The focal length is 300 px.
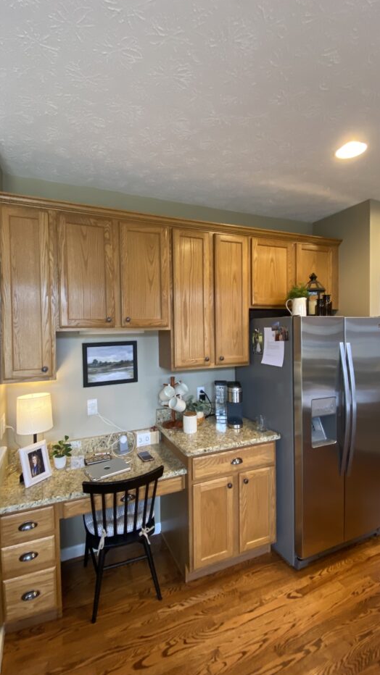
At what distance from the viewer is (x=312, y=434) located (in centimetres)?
216

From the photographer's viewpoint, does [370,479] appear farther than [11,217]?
Yes

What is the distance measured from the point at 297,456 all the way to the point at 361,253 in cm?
182

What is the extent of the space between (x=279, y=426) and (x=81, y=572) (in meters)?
1.77

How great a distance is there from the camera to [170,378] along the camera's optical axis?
99.4 inches

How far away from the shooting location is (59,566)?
5.54 ft

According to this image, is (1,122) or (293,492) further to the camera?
(293,492)

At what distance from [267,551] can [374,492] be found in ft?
3.10

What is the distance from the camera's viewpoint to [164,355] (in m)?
2.37

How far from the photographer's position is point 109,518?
1914 mm

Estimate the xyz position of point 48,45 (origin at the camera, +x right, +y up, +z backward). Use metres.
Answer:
(-0.52, 1.08, -1.10)

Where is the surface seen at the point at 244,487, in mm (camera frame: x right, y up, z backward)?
(386, -1065, -2121)

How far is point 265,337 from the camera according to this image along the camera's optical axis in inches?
91.0

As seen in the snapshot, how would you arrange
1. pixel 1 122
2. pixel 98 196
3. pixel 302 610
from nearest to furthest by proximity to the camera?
1. pixel 1 122
2. pixel 302 610
3. pixel 98 196

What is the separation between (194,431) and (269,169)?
192cm

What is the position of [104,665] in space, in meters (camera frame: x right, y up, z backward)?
(-0.44, -1.68, -1.52)

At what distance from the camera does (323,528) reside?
2145 mm

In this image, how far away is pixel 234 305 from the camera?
7.90 feet

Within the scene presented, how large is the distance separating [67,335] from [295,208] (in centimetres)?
225

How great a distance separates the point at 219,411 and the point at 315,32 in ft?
7.23

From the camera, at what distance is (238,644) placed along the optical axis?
1.63 meters

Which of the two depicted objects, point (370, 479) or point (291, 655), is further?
point (370, 479)

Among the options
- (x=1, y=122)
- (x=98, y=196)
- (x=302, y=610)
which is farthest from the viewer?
(x=98, y=196)
